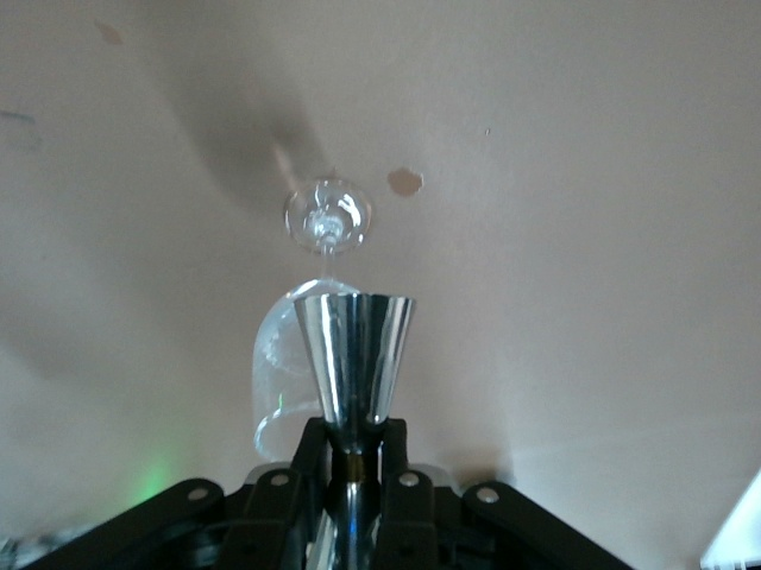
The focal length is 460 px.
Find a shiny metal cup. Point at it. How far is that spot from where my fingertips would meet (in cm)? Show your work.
Where the fingertips would meet: pixel (355, 464), depth ≈ 16.4 cm
Shiny metal cup: pixel (354, 331), depth ≈ 14.3 cm
Ahead = object depth - fingertip depth = 14.3 - 16.4 = -2.1 cm
Right of the fingertips ≈ 0.1 cm
Down from the fingertips ≈ -4.9 cm
Total distance = √(ahead² + right² + down²) = √((-2.1)² + 0.1² + (-4.9)²) = 5.3 cm
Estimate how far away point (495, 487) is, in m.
0.111
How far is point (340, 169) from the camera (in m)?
0.340
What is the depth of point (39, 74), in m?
0.283
